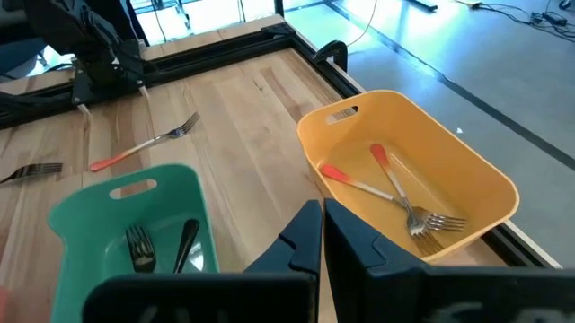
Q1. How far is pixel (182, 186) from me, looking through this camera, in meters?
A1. The depth is 0.32 meters.

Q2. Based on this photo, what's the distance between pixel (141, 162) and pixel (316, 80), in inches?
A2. The distance is about 13 inches.

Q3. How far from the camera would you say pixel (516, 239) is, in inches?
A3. 11 inches or so.

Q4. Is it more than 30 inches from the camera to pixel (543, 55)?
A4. Yes

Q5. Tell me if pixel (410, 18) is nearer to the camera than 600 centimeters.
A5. Yes

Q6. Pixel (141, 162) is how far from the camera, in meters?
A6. Somewhere near 0.43 meters.

